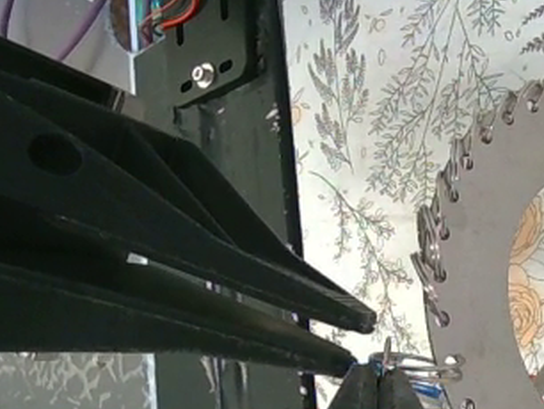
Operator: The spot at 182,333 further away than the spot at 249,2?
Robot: No.
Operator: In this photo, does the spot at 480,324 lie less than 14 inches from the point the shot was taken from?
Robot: Yes.
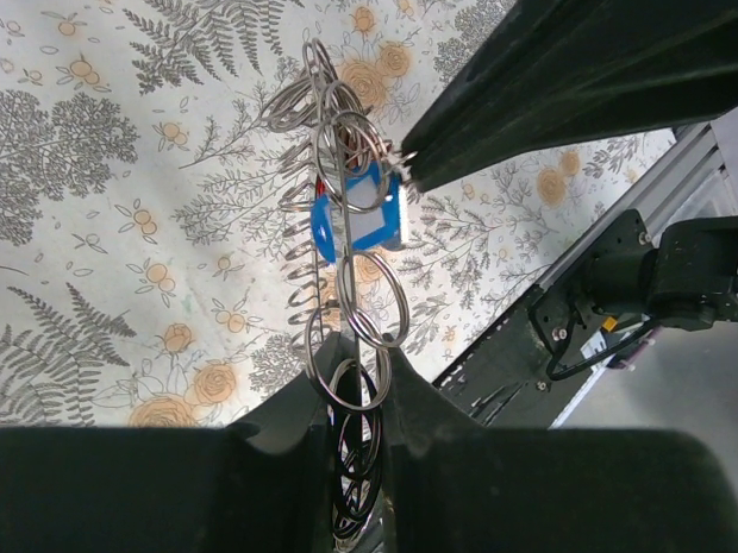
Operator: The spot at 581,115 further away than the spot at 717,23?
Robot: Yes.
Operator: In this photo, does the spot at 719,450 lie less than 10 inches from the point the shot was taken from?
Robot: No.
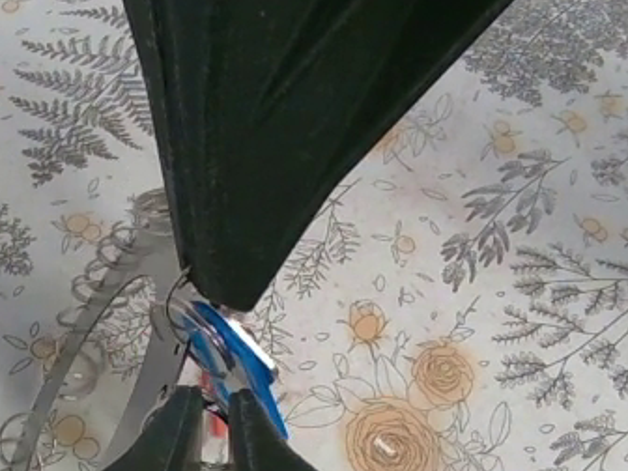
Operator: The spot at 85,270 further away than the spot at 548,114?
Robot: No.
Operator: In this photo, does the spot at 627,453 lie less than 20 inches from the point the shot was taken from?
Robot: Yes.
